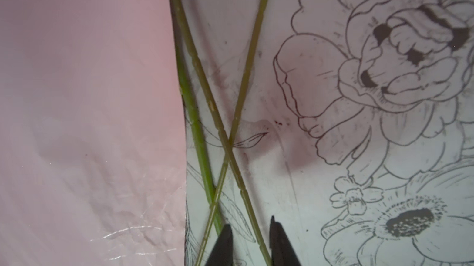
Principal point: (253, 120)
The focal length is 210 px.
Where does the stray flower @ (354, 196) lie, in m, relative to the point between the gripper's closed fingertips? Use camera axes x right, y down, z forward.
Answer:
(0.057, -0.011, 0.017)
